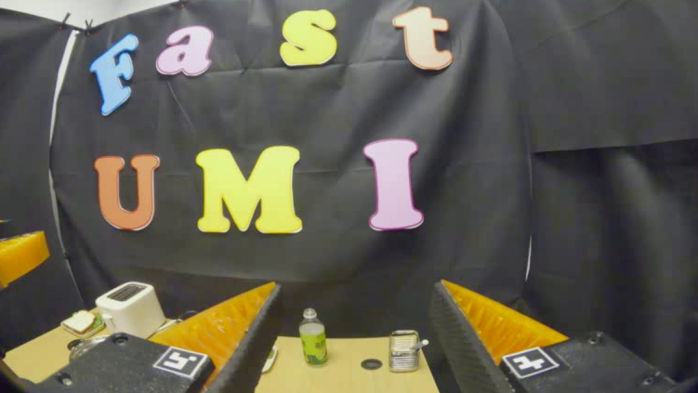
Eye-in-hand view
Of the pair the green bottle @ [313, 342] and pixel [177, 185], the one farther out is pixel [177, 185].
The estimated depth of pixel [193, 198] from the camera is 91 centimeters.
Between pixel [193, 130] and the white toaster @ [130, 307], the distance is 68 centimeters.
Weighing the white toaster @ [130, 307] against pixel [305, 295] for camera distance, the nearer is the white toaster @ [130, 307].
